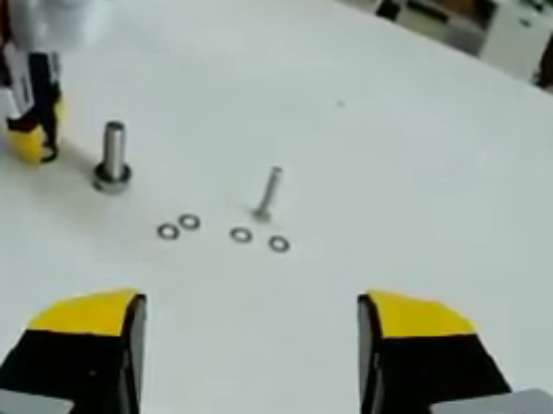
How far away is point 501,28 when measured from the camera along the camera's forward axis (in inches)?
97.16

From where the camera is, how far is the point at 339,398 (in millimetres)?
308

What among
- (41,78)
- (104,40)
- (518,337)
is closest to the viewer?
(41,78)

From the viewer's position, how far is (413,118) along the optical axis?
67.5 cm

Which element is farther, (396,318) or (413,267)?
(413,267)

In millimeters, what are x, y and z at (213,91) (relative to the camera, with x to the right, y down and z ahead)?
(-85, -155, 581)

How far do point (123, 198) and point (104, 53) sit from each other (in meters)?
0.303

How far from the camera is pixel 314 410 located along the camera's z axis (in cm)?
29.6

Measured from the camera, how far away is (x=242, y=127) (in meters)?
0.538

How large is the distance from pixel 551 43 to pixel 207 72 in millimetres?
3469

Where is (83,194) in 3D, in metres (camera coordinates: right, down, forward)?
(-0.176, -0.006, 0.383)

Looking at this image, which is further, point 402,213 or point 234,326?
point 402,213

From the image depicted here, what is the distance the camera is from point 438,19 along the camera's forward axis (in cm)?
411.9

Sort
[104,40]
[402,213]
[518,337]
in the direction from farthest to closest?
[104,40] → [402,213] → [518,337]

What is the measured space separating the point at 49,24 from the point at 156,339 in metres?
0.245

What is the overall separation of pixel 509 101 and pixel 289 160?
64.9 centimetres

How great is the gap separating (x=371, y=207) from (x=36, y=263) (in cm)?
33.8

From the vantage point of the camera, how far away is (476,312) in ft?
1.314

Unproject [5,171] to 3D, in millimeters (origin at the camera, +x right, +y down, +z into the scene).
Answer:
(-258, -22, 370)

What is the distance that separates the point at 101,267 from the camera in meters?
0.334

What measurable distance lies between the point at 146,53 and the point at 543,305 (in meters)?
0.632

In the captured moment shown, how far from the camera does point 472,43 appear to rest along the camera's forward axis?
11.191ft

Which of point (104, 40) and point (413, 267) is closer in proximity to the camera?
point (413, 267)
